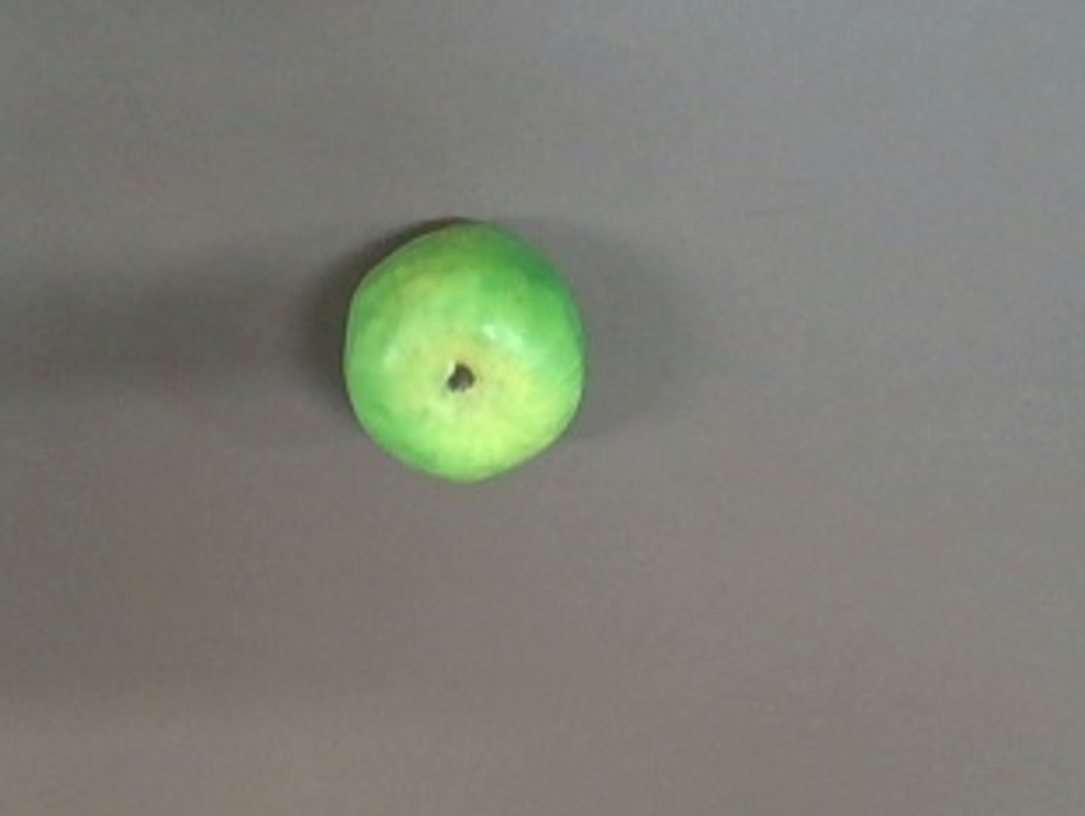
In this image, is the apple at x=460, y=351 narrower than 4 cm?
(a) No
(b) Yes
a
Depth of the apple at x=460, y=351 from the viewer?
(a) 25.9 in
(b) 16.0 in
b
